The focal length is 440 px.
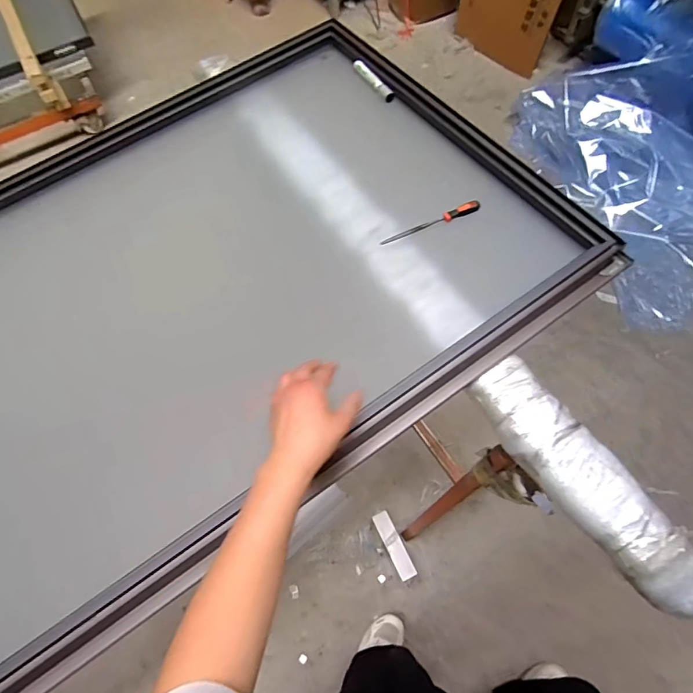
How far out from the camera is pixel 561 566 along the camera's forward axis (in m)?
1.250

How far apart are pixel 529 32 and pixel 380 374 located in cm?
200.4

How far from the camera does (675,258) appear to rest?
1.599 metres

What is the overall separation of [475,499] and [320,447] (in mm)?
1078

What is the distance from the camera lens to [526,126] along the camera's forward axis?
1.901 metres

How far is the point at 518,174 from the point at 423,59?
1849 millimetres

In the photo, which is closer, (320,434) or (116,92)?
(320,434)

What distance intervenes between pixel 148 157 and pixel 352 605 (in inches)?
50.30

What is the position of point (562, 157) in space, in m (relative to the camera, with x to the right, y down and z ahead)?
(0.867, -0.760, 1.779)

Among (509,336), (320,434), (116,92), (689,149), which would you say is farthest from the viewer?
(116,92)

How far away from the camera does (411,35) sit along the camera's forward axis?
2.255 m

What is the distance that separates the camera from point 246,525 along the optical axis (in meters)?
0.370

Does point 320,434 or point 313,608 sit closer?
point 320,434

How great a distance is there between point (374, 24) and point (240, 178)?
193.8 cm

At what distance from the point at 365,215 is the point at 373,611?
112.0cm

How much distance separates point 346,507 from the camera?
4.413ft

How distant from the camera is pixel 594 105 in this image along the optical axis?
1.733 m

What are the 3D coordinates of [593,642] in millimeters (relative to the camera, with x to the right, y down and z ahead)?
(652, 784, 1171)

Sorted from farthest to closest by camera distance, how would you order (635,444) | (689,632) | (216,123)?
(635,444), (689,632), (216,123)

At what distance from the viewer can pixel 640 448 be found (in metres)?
1.401

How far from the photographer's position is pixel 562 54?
7.093ft

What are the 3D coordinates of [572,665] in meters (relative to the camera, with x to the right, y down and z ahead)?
(0.587, 0.830, 1.152)

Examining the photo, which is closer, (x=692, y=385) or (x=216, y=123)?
(x=216, y=123)
